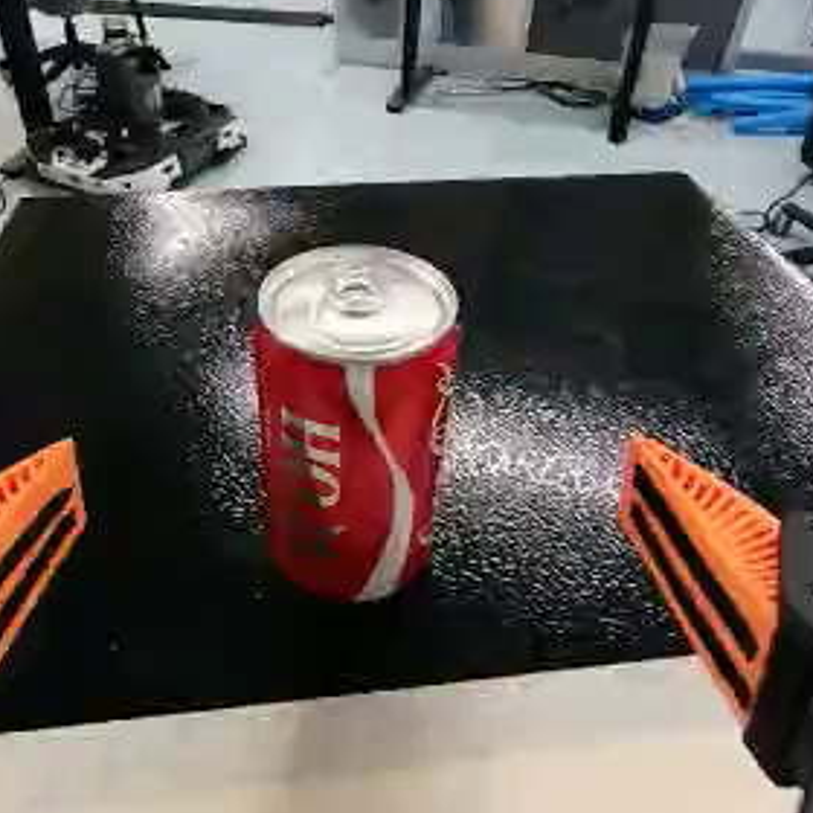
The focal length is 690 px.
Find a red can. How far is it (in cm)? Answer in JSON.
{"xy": [358, 320], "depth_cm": 18.5}
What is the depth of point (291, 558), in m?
0.226
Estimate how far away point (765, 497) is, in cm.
26.7
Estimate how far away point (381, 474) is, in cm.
19.1
